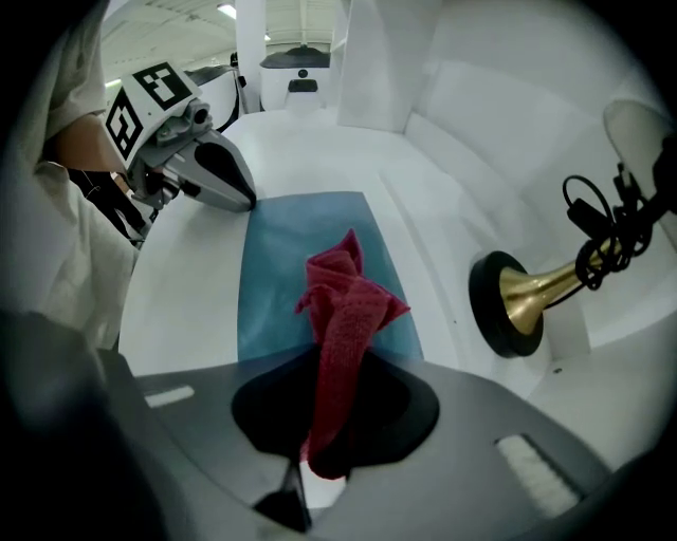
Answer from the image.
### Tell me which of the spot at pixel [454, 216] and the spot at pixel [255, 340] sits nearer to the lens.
The spot at pixel [255, 340]

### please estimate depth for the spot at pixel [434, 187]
Roughly 0.242 meters

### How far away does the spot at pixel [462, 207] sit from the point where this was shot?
Roughly 0.225 meters

